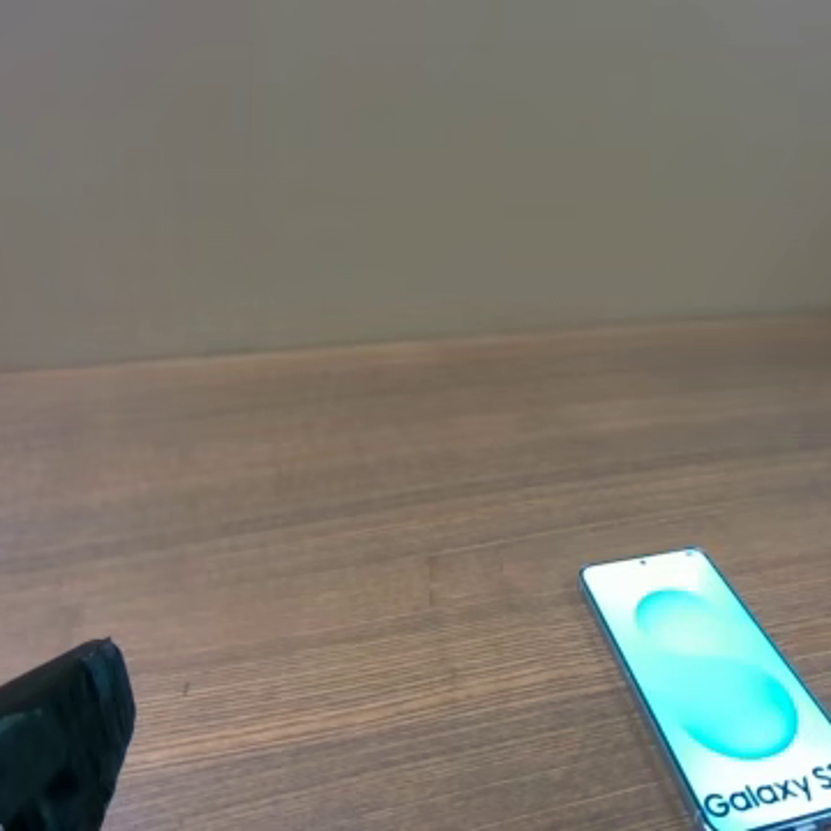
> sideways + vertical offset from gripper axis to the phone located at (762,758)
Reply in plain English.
Shift 98 mm to the right and 168 mm down.
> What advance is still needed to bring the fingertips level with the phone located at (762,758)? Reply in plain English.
Approximately 126 mm.
